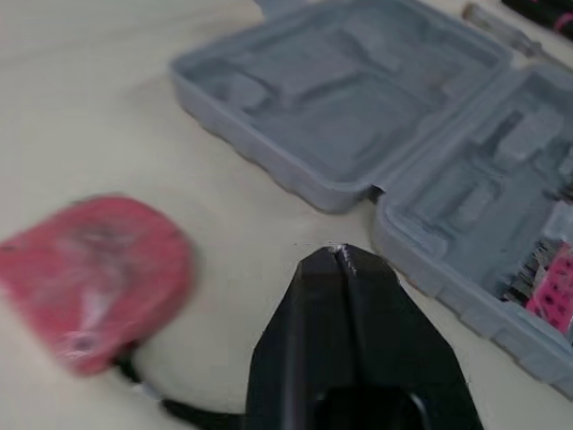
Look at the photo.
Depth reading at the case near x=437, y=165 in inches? 8.0 in
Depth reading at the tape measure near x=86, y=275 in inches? 5.6 in
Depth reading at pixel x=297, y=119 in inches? 9.1 in
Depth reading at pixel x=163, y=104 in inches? 8.9 in
